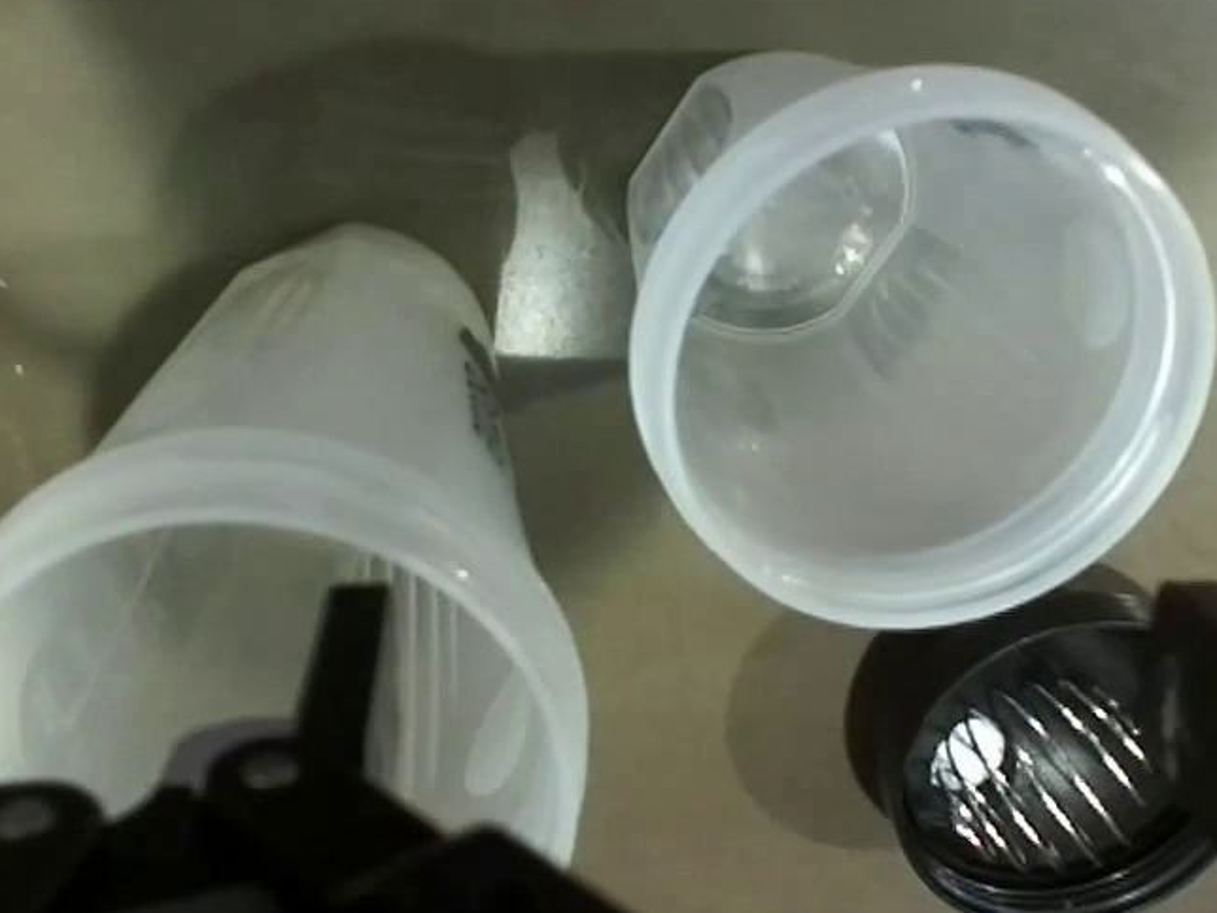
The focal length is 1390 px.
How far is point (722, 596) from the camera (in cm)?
38.2
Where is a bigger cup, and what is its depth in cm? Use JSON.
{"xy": [926, 327], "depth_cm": 30.6}
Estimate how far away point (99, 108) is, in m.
0.324
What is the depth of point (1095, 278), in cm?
24.5
